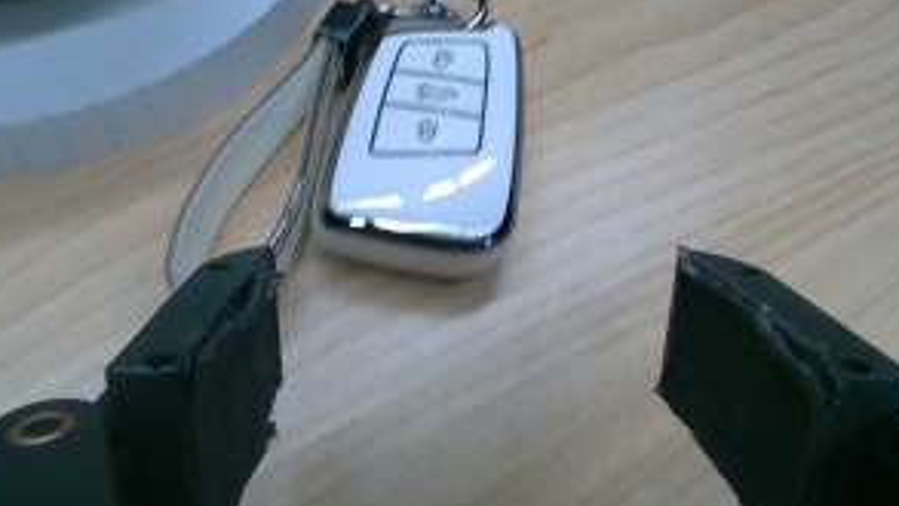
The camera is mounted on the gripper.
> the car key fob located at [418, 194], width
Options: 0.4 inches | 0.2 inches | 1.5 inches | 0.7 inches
1.5 inches
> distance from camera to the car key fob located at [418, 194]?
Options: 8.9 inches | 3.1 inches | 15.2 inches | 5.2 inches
5.2 inches
